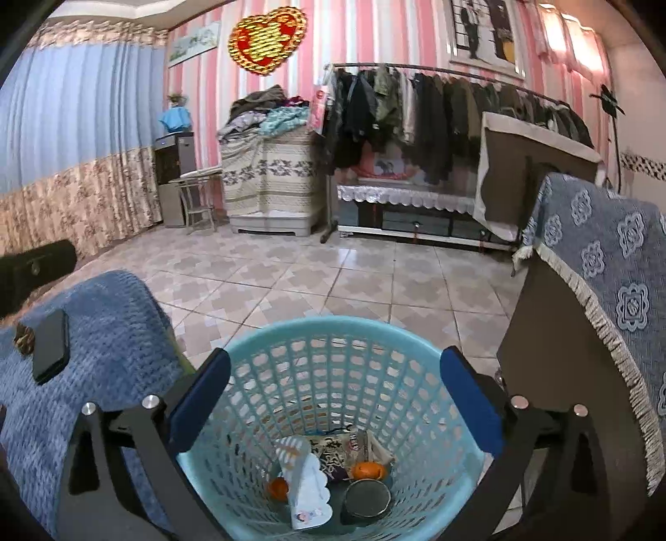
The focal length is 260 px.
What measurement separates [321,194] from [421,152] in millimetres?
883

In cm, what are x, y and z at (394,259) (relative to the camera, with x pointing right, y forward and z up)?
(39.1, 163.2, 9.0)

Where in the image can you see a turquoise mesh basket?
(333, 327)

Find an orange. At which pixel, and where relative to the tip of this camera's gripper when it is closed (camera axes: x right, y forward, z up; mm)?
[367,470], offset (43, 135, -226)

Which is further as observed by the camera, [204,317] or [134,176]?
[134,176]

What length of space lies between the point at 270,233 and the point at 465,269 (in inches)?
60.01

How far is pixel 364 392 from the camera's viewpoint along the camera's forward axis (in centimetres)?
31.2

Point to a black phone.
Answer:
[52,350]

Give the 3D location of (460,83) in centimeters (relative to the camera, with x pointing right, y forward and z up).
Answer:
(85.4, 121.9, 128.8)

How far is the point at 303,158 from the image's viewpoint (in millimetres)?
1714

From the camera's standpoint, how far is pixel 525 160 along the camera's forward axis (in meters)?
1.16

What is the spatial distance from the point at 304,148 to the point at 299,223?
0.58 meters

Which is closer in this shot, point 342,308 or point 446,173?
point 342,308

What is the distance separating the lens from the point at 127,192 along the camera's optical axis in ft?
6.46

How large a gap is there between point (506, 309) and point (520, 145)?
1012mm

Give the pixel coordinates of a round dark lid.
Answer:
[366, 497]

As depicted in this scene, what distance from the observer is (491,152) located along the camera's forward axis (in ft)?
3.92

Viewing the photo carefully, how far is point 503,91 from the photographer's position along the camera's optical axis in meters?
1.13

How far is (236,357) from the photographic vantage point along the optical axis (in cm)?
23.8

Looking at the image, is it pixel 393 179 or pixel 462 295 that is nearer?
pixel 462 295

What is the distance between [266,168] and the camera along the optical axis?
5.816 ft

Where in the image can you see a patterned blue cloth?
[604,291]
